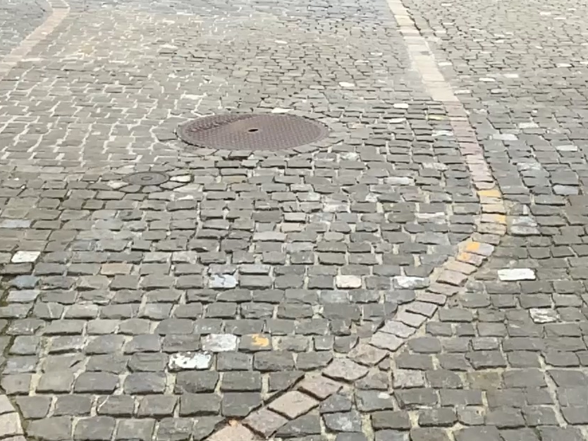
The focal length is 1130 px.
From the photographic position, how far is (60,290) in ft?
11.8

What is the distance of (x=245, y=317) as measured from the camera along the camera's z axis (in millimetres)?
3426

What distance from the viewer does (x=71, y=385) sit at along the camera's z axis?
300 cm

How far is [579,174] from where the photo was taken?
4.75 meters

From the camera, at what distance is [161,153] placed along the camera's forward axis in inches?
196

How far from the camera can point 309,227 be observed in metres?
4.16

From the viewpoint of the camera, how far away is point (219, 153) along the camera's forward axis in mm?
4986

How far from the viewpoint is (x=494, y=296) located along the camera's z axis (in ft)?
11.7

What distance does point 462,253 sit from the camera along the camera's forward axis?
154 inches

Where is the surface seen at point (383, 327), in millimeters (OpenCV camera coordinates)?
(264, 314, 3352)
